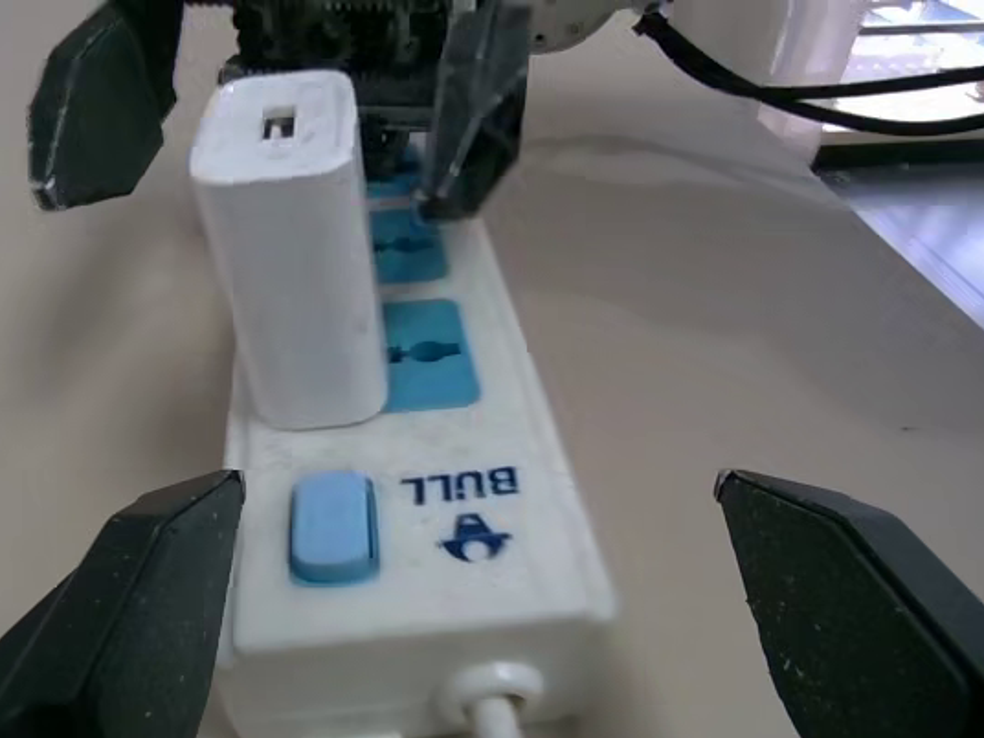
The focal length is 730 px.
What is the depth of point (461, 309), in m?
0.149
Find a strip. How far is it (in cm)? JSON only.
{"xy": [428, 551], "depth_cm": 11.0}
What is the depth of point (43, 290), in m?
0.210
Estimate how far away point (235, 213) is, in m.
0.099
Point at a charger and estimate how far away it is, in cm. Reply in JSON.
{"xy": [287, 274], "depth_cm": 10.6}
